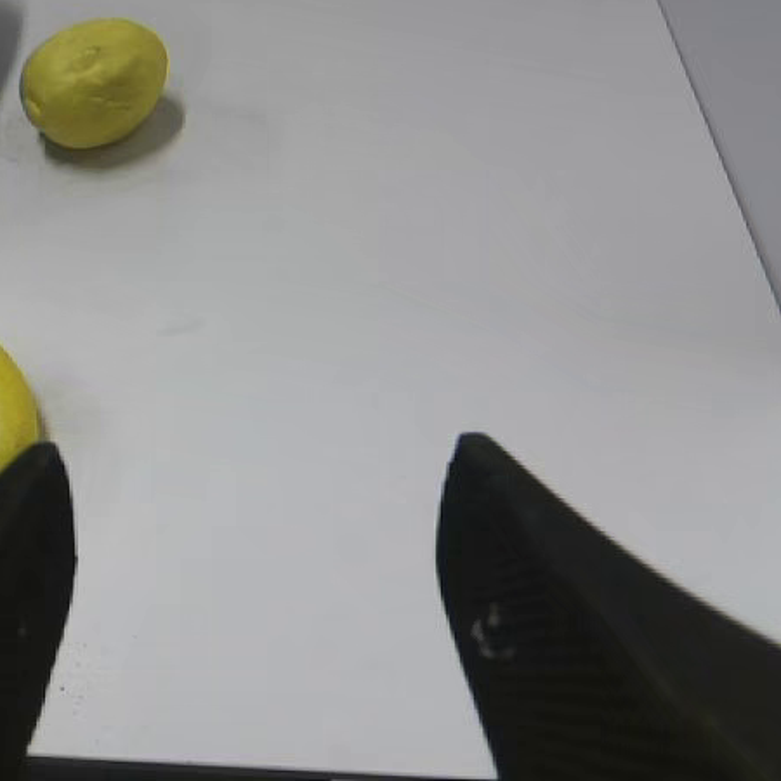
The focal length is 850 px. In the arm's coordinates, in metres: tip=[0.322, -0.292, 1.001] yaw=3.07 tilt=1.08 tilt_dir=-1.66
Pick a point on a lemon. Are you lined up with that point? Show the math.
Lemon: at (92, 80)
Where the gripper would land if lowered straight down: below the picture
Error right in the picture ≈ -0.082 m
Error up in the picture ≈ 0.343 m
Picture right, in the arm's axes = (cos(yaw), sin(yaw)) = (cos(3.07), sin(3.07)) = (-0.997, 0.072)
Picture up, in the arm's axes = (-sin(yaw), cos(yaw)) = (-0.072, -0.997)
Move = error right × picture right + error up × picture up = -0.082 × (-0.997, 0.072) + 0.343 × (-0.072, -0.997) = (0.057, -0.348) m
New position = tip + move = (0.322, -0.292) + (0.057, -0.348) = (0.379, -0.640) m
Length of the move = √(0.057² + (-0.348)²) = 0.353 m
Lined up (within 0.02 m)? 0.353 ≥ 0.02, so no
